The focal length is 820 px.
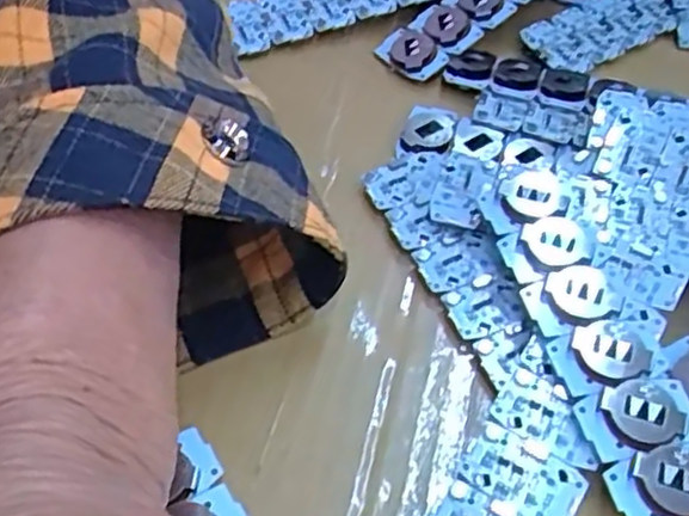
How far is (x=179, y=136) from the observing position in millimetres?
195

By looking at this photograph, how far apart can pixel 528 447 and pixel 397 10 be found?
0.19 metres

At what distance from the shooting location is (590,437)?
0.21 metres

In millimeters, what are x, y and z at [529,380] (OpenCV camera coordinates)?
(50, 33, 226)

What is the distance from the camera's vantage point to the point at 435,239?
26.1 cm

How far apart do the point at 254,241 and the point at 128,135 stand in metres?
0.08

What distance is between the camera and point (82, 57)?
200 millimetres

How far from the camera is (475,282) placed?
0.25m

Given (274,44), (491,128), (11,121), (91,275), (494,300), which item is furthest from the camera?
(274,44)

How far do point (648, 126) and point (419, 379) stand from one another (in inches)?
4.70

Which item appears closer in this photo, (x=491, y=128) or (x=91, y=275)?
(x=91, y=275)

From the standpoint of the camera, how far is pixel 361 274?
25.5 centimetres

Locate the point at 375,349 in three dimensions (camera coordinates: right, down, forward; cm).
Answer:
(0.9, 2.7, 24.3)

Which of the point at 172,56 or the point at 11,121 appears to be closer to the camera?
the point at 11,121

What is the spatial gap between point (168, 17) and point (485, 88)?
0.13m

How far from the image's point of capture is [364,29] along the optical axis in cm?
33.2

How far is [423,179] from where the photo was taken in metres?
0.27

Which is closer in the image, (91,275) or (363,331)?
(91,275)

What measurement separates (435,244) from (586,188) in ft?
0.17

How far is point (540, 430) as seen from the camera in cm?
21.8

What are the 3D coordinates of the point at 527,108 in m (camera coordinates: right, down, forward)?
(0.067, -0.055, 0.300)

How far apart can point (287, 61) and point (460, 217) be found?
107 millimetres

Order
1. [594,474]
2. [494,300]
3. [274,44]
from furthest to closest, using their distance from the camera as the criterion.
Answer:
[274,44] > [494,300] > [594,474]
